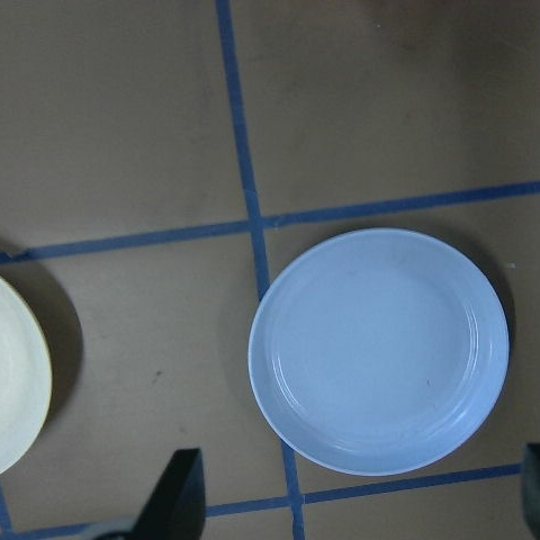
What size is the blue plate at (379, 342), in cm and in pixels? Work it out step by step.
True size ~ 20.3 cm
Edges: (249, 352), (507, 352)
Apparent size = 507 - 249 = 258 px
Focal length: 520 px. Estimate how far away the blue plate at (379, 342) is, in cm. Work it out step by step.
Distance = focal length * true size / apparent size = 520 * 20.3 / 258 = 40.9 cm
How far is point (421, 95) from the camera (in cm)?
39.0
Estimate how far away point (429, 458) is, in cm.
42.6
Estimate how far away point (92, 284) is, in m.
0.41
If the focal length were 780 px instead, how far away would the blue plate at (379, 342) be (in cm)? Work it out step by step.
Distance = focal length * true size / apparent size = 780 * 20.3 / 258 = 61.4 cm
